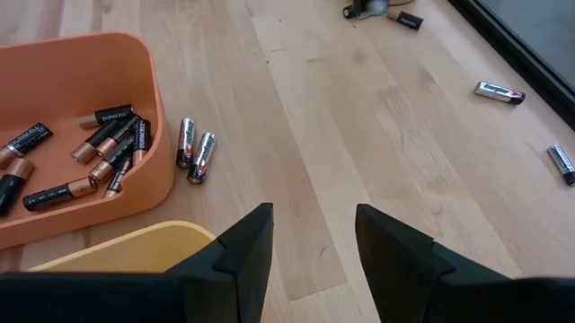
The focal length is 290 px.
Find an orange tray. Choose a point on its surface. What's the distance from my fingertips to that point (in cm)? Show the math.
Where the fingertips would meet: at (318, 211), depth ≈ 10.9 cm
Orange tray: at (73, 76), depth ≈ 25.3 cm
Ahead = object depth - fingertip depth = 25.3 - 10.9 = 14.4 cm
Right of the fingertips ≈ -20.2 cm
Down from the fingertips ≈ -9.4 cm
Straight-line distance = √(ahead² + right² + down²) = √(14.4² + (-20.2)² + (-9.4)²) = 26.5 cm
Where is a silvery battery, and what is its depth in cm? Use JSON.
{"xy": [490, 90], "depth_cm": 33.0}
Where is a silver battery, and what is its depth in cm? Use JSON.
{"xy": [184, 155], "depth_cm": 26.2}
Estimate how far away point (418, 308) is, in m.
0.065
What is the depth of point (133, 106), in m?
0.289
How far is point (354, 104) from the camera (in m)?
0.319
